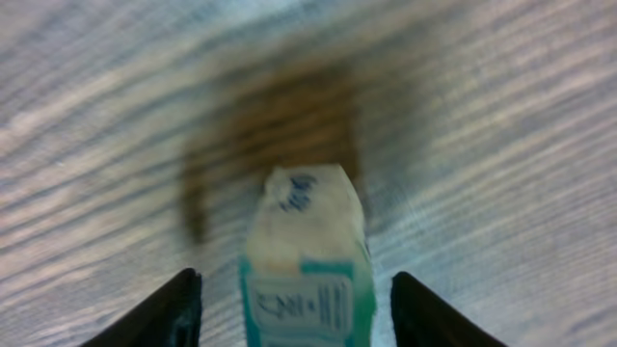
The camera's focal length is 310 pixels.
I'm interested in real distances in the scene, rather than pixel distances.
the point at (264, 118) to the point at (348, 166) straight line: 3 cm
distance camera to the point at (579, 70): 10 cm
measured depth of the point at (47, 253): 11 cm
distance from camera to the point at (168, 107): 9 cm
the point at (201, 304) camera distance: 8 cm
